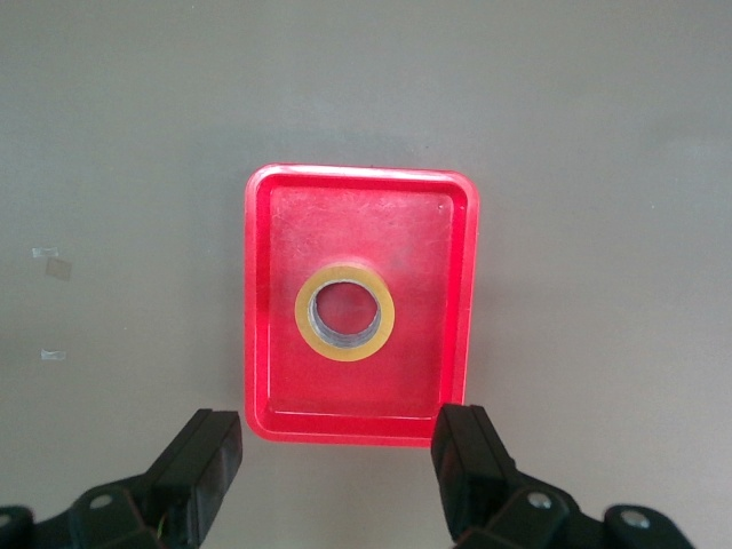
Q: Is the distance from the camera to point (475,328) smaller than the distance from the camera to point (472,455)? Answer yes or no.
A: No
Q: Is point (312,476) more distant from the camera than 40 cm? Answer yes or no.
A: Yes
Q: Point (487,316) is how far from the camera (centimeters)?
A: About 55.1 cm
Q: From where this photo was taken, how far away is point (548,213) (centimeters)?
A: About 53.1 cm
